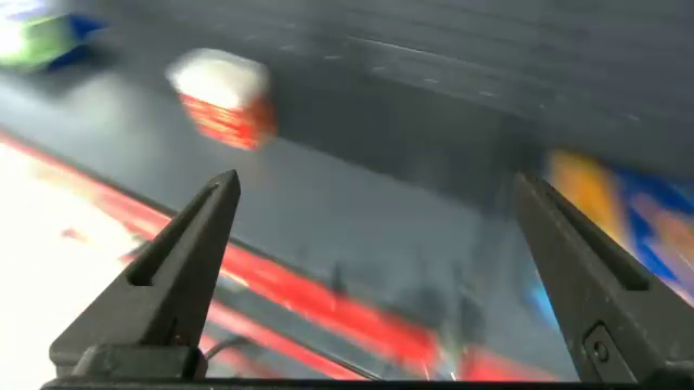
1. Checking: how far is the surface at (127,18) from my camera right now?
23.9 inches.
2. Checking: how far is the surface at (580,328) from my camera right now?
3.4 inches.
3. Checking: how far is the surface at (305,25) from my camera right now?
19.3 inches.
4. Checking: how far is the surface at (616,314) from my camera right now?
2.9 inches.
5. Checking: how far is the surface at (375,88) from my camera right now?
18.8 inches.
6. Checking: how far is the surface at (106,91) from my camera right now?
19.4 inches.
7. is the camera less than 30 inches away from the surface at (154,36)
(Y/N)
Y.
